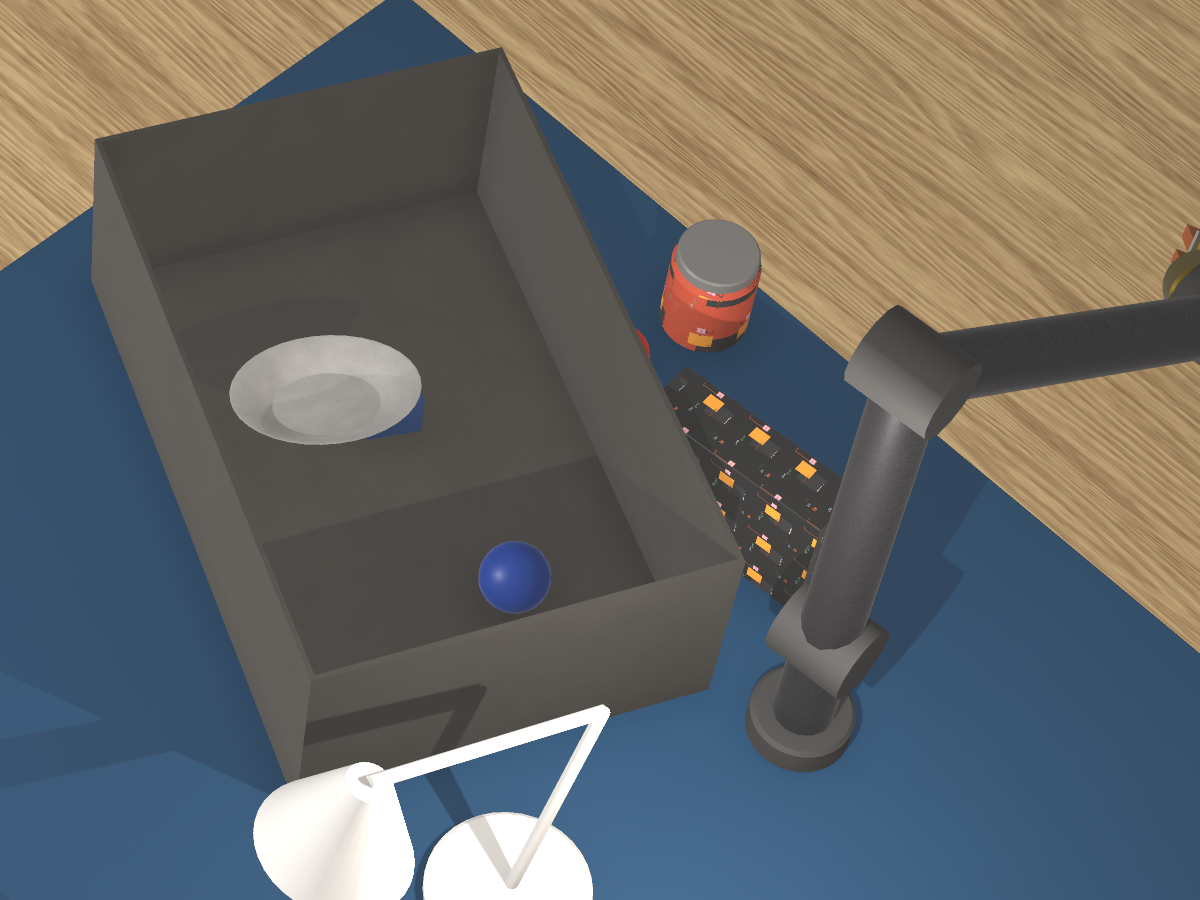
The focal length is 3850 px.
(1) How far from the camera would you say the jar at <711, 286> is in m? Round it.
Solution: 3.6
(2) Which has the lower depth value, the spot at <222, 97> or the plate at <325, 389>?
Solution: plate at <325, 389>
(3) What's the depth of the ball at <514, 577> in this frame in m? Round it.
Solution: 3.5
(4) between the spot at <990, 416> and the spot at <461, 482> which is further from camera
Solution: spot at <990, 416>
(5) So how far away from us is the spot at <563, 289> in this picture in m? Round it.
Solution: 3.6
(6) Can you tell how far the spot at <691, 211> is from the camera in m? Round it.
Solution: 4.6
